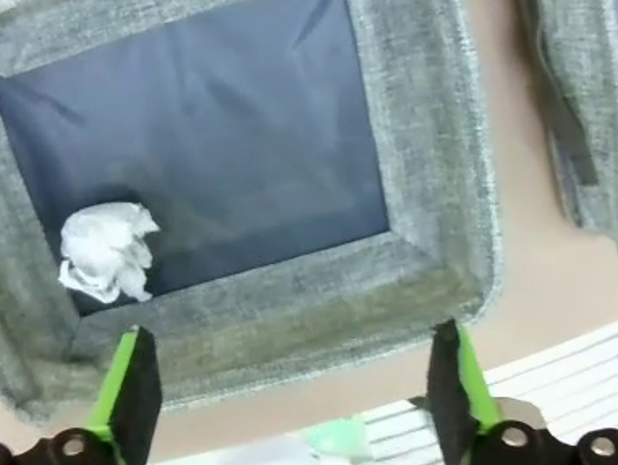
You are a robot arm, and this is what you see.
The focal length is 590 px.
Of the crumpled white paper ball @ (105, 253) and the point at (584, 5), the one sitting further away is the crumpled white paper ball @ (105, 253).
Along the camera's viewing axis, the point at (368, 334) is 319 mm out.
The point at (67, 25) and the point at (277, 235) differ in depth, and the closer of them is the point at (67, 25).
From the lens, the point at (217, 149) is about 328 mm away.
Between the point at (175, 127) and the crumpled white paper ball @ (105, 253), the distance is 81 mm.
